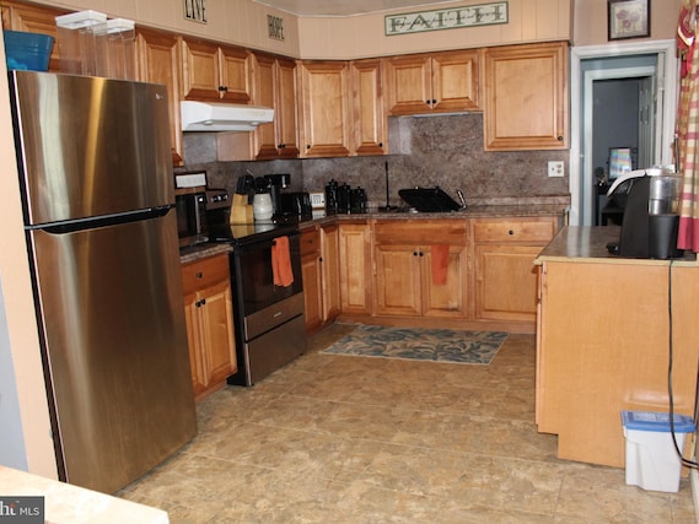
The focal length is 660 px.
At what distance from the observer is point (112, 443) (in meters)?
2.58

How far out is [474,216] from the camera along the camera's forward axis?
4.59m

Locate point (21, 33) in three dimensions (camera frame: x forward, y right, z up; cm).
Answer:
(241, -119, 83)

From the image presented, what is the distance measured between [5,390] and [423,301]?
309 centimetres

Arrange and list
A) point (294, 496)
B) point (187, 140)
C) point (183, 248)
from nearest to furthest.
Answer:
point (294, 496)
point (183, 248)
point (187, 140)

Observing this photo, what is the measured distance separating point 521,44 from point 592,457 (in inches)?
118

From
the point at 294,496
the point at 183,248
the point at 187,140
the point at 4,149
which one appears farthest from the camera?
the point at 187,140

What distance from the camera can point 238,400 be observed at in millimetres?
3626

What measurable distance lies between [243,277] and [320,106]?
1.81 m

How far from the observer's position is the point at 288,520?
2.41 m

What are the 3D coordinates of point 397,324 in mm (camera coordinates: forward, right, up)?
(5022, 364, -476)

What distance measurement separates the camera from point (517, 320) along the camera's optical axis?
463 centimetres

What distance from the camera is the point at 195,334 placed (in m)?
3.41

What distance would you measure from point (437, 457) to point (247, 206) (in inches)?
90.0

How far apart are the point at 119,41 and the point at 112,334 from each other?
1333mm

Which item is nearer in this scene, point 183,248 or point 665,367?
point 665,367

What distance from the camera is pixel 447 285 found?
476 centimetres

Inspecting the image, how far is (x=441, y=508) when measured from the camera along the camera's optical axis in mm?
2448

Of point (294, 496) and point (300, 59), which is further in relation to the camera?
point (300, 59)

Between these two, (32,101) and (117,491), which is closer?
(32,101)

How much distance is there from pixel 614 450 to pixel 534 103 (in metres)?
2.73

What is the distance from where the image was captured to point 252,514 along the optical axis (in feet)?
8.08

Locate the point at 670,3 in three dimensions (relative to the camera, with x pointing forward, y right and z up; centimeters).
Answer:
(447, 217, 175)
